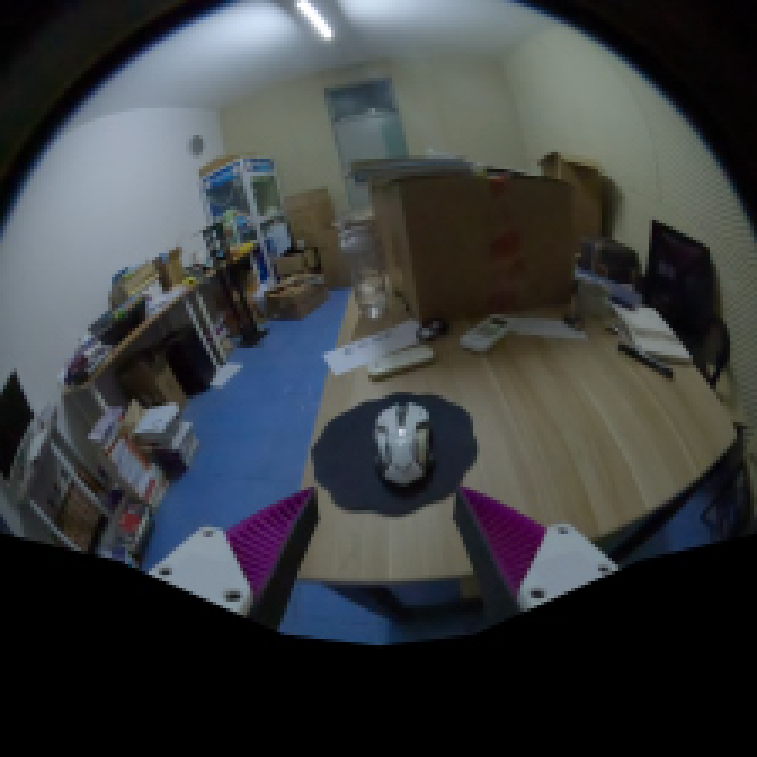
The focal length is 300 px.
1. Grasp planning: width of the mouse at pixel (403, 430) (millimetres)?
The real-world width of the mouse at pixel (403, 430) is close to 64 mm.
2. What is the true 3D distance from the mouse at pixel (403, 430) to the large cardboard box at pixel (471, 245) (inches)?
The Euclidean distance from the mouse at pixel (403, 430) to the large cardboard box at pixel (471, 245) measures 15.9 in.
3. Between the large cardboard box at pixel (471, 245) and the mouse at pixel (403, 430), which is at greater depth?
Of the large cardboard box at pixel (471, 245) and the mouse at pixel (403, 430), the more distant from the viewpoint is the large cardboard box.
